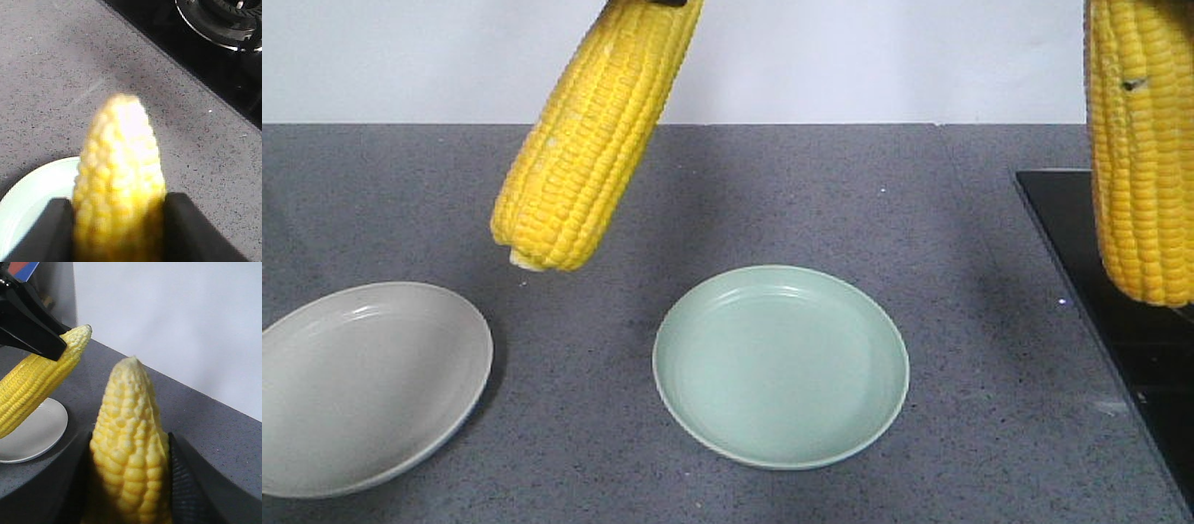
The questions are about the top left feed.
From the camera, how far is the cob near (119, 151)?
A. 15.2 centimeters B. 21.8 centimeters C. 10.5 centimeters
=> C
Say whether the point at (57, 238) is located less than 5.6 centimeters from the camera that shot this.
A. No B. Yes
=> A
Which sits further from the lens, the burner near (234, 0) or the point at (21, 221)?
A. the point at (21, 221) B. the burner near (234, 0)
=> B
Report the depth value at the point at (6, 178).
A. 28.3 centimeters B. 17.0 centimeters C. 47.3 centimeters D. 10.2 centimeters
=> C
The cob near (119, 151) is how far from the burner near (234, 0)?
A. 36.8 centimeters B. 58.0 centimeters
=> B
